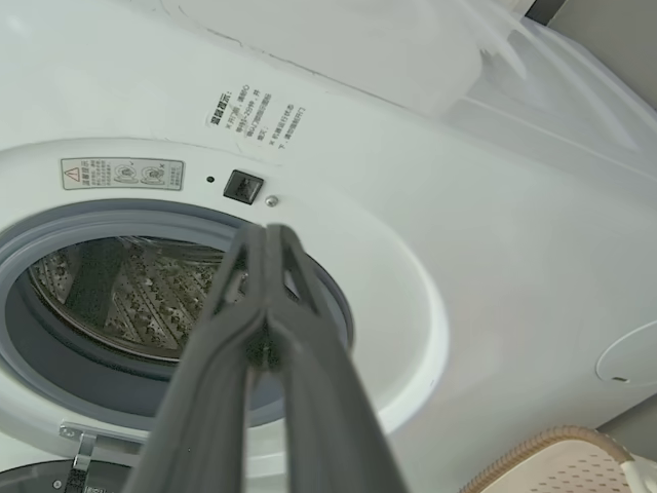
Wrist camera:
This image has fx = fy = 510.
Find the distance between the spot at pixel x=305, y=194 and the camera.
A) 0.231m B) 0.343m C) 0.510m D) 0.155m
B) 0.343m
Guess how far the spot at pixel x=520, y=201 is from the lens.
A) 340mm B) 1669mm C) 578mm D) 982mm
A) 340mm
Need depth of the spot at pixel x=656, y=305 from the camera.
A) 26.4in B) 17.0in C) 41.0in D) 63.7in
B) 17.0in
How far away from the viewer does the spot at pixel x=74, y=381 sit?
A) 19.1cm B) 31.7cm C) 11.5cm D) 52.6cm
D) 52.6cm
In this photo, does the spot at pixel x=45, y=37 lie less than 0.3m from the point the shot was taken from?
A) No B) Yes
B) Yes
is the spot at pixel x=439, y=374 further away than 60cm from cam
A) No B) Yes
A) No
